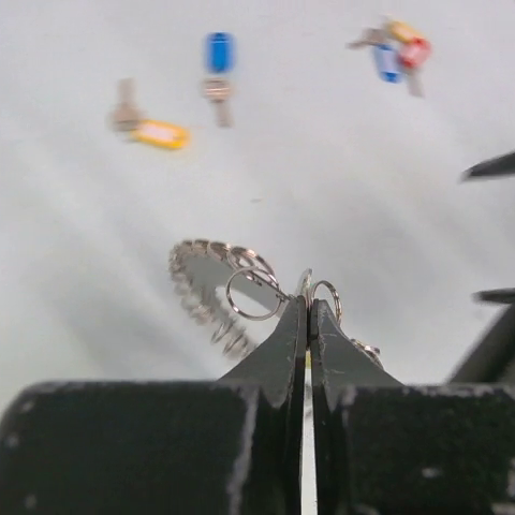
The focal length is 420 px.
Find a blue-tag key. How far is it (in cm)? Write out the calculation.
Position in the image: (218, 42)
Edge pixels: (206, 53), (233, 53)
Size in the image = 233 − 206 = 27 px
Actual size ≈ 2.6 cm
Distance = focal length × actual size ÷ size in the image = 420 × 2.6 ÷ 27 = 40.4 cm
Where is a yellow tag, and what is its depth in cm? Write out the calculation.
Position in the image: (163, 134)
Edge pixels: (137, 127), (186, 141)
Size in the image = √((186 − 137)² + (141 − 127)²) = 51 px
Actual size ≈ 4.4 cm
Distance = focal length × actual size ÷ size in the image = 420 × 4.4 ÷ 51 = 36.2 cm
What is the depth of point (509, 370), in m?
0.430
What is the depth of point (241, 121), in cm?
40.5
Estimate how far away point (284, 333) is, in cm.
11.3
